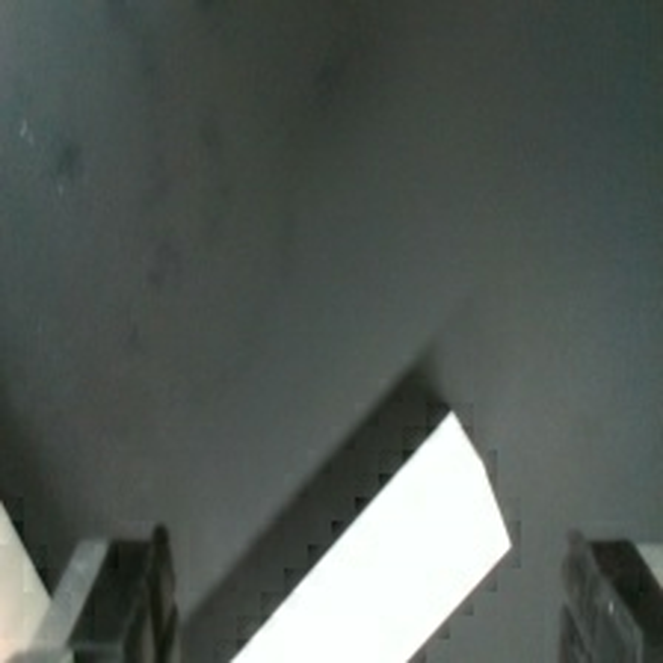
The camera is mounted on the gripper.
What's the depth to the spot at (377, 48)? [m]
Looks like 0.164 metres.
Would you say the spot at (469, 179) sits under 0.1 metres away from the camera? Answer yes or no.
no
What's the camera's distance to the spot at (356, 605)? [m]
The depth is 0.156 metres.
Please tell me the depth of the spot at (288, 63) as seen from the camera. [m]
Its depth is about 0.163 metres.
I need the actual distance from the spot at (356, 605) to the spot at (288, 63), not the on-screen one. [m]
~0.107 metres
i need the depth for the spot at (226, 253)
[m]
Approximately 0.169 metres.
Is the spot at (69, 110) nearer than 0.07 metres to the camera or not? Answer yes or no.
no
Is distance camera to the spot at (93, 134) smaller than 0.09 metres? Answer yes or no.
no
